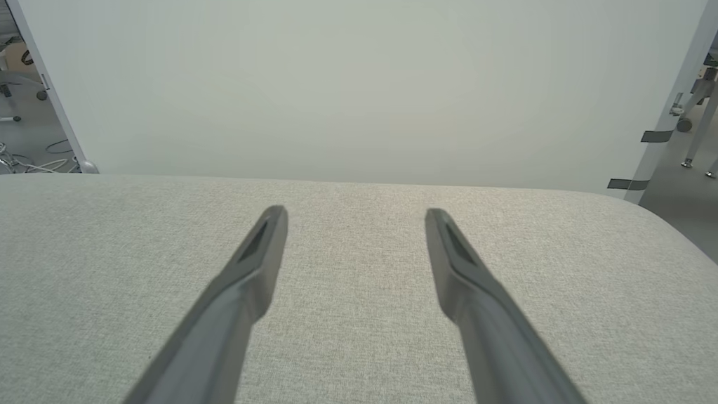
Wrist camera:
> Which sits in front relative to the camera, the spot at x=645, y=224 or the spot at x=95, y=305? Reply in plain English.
The spot at x=95, y=305 is nearer.
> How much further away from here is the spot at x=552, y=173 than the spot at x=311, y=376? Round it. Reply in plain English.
The gap is 40 centimeters.
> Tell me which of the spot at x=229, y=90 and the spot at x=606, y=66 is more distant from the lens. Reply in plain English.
the spot at x=229, y=90
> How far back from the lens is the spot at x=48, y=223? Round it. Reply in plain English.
38 centimeters from the camera.
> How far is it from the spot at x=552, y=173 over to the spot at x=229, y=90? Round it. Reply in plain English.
About 63 centimeters, straight-line.
